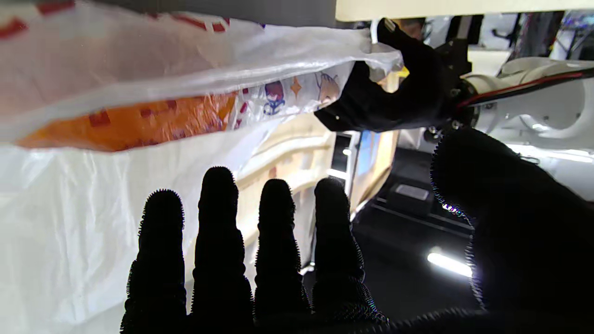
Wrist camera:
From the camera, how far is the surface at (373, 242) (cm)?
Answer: Approximately 334.3 centimetres
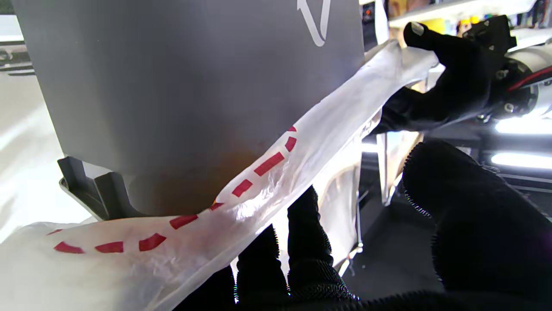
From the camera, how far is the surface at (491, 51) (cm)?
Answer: Approximately 25.1 centimetres
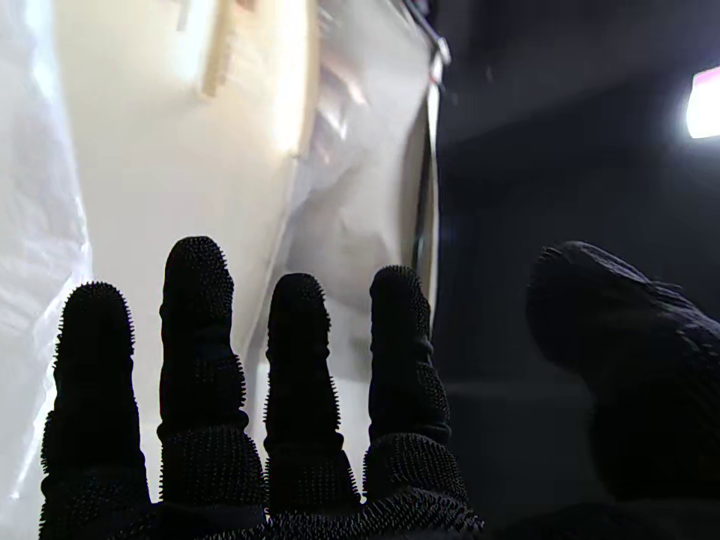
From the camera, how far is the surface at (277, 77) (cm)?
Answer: Approximately 67.6 centimetres
